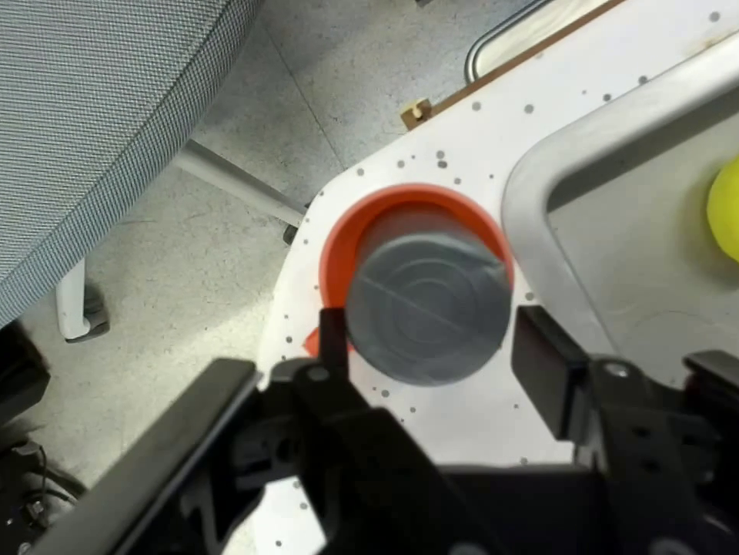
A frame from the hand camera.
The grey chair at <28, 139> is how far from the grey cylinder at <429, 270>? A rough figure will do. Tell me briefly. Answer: approx 0.29 metres
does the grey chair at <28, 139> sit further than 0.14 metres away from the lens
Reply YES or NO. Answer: YES
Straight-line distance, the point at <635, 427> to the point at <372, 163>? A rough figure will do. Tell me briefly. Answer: Somewhere around 0.13 metres.
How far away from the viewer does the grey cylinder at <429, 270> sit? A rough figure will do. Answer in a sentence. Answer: The camera is 0.14 metres from the grey cylinder at <429, 270>.
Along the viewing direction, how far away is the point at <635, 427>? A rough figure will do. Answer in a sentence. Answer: The camera is 0.10 metres from the point at <635, 427>.
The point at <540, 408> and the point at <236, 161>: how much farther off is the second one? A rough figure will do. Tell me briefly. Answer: Roughly 0.62 metres.
